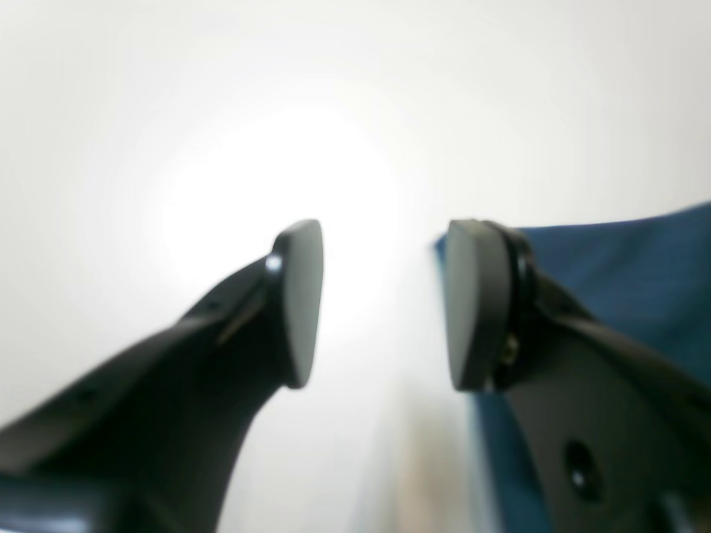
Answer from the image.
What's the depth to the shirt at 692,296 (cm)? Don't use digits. Sixteen centimetres
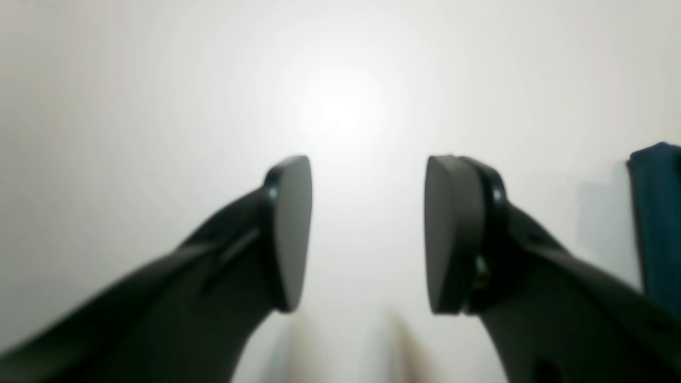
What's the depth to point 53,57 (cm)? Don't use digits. Twenty-two centimetres
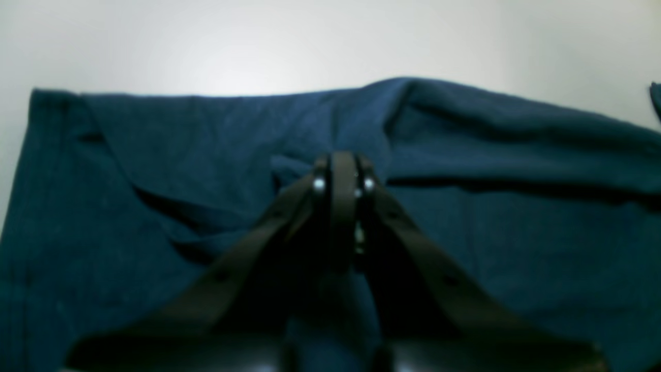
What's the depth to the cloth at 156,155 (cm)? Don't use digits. Fourteen centimetres
